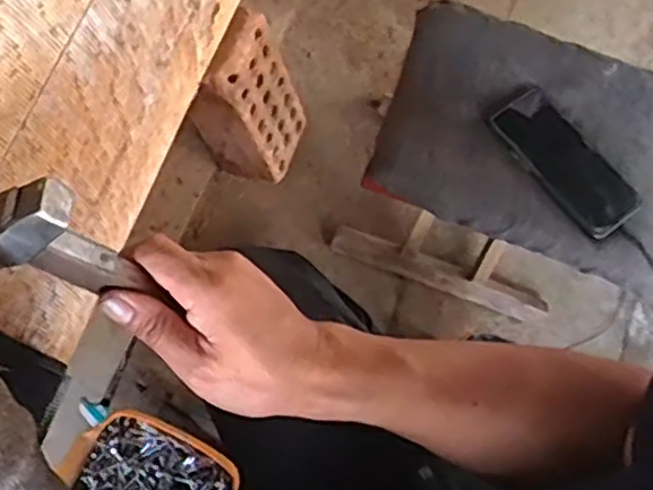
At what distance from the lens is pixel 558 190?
0.759 m

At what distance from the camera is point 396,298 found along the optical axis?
39.00 inches

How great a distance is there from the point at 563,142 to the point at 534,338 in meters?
0.323

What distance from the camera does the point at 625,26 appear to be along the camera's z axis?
1164 mm

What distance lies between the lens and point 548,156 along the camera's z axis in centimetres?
77.5

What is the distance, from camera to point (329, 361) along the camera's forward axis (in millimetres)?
417

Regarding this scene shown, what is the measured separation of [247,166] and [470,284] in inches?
13.08

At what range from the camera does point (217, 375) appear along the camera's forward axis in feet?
1.268

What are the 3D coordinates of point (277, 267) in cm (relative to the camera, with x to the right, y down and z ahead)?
(-4.6, 2.1, 68.5)

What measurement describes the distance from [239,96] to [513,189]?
31.2 cm

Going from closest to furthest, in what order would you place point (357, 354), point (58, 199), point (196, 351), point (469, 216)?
point (58, 199)
point (196, 351)
point (357, 354)
point (469, 216)

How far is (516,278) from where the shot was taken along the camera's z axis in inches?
40.55

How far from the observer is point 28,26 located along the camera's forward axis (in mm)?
385

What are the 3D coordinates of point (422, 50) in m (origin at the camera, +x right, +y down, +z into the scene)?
(0.102, -0.209, 0.800)

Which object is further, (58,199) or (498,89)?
(498,89)

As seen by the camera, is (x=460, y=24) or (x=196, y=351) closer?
(x=196, y=351)

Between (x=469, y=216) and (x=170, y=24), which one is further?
(x=469, y=216)

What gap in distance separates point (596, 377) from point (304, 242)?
58.7cm

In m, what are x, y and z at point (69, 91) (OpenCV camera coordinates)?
(-0.153, -0.092, 0.422)

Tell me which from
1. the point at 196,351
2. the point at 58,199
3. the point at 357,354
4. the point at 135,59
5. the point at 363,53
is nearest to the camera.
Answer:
the point at 58,199

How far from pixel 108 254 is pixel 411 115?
1.537ft

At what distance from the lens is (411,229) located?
1026mm

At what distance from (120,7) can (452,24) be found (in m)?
0.456
